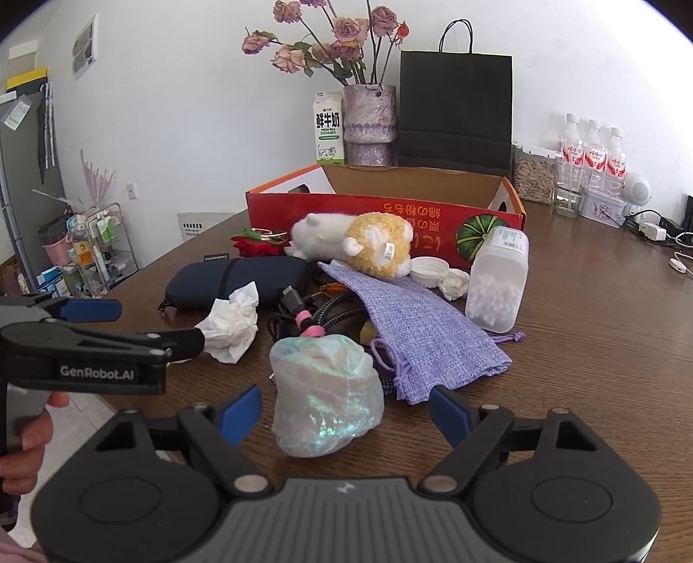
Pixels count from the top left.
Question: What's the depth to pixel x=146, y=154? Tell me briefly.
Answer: The depth of pixel x=146, y=154 is 114.3 cm.

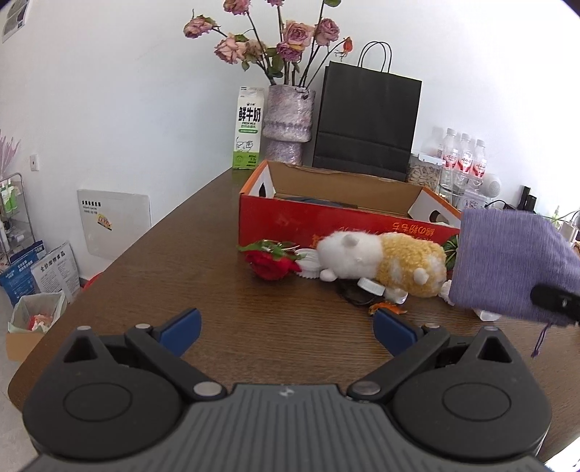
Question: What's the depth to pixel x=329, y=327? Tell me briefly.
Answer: The depth of pixel x=329, y=327 is 23.6 cm.

